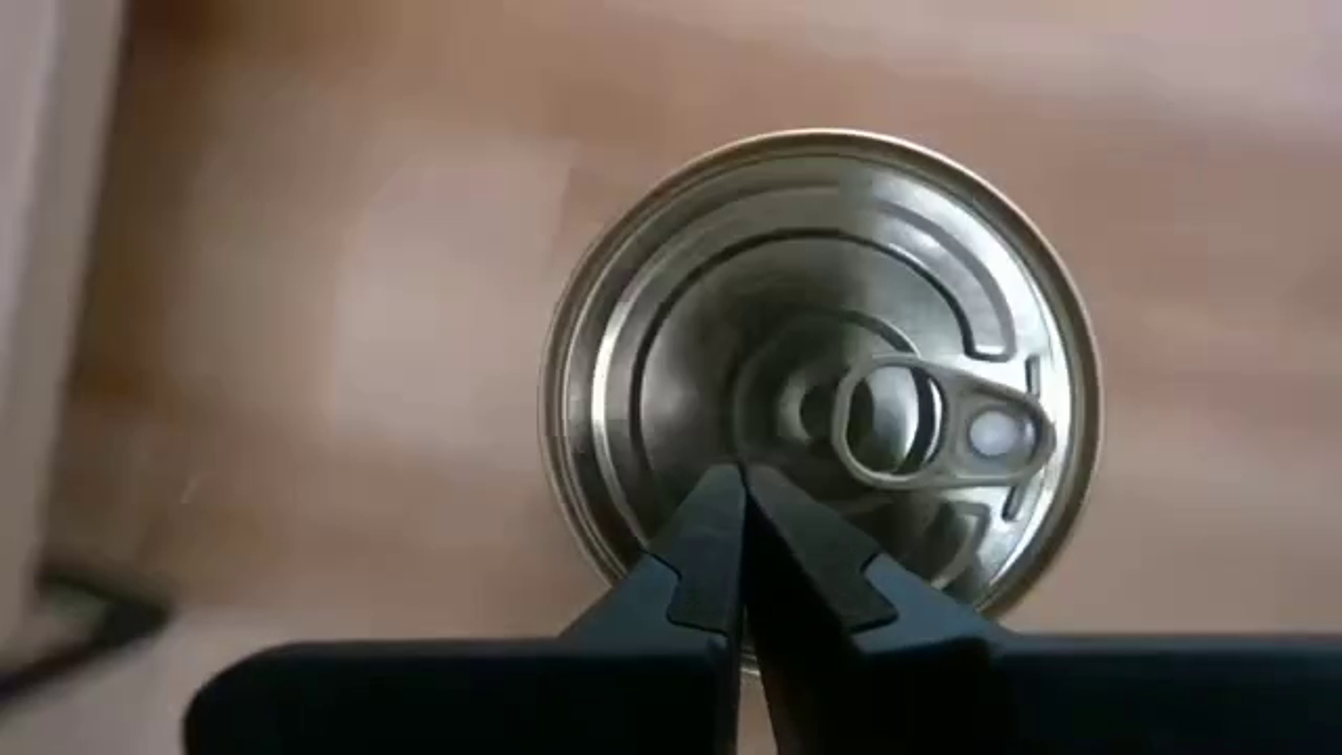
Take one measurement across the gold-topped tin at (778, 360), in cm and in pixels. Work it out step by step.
Actual span: about 11.4 cm
Edge pixels: (548, 340), (1097, 388)
Span in the image = sqrt((1097 - 548)^2 + (388 - 340)^2) = 551 px
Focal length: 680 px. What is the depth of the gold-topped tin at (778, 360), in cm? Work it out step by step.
Distance = focal length * actual span / span in the image = 680 * 11.4 / 551 = 14.1 cm
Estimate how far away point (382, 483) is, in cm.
15.9
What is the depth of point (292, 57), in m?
0.157
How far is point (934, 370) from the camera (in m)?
0.140
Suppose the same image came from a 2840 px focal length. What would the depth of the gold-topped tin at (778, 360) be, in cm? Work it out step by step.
Distance = focal length * actual span / span in the image = 2840 * 11.4 / 551 = 58.8 cm
